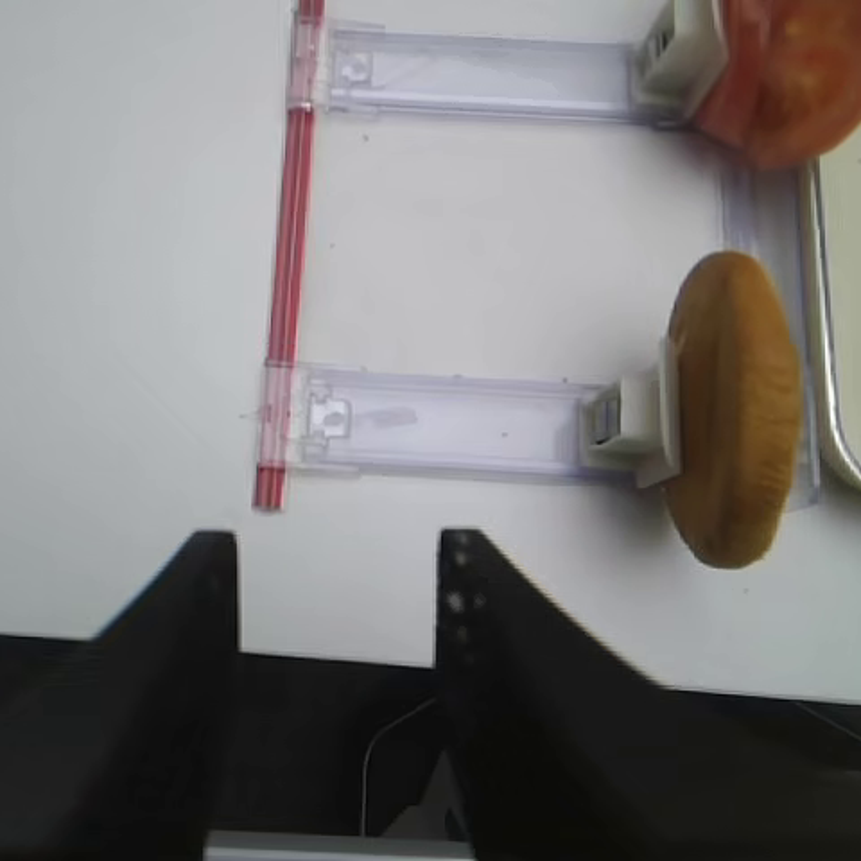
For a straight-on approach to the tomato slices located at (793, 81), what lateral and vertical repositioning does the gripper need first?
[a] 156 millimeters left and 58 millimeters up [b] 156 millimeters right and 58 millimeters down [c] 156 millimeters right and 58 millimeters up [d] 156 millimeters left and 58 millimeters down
[c] 156 millimeters right and 58 millimeters up

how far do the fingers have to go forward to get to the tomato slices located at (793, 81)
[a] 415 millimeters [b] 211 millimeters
[b] 211 millimeters

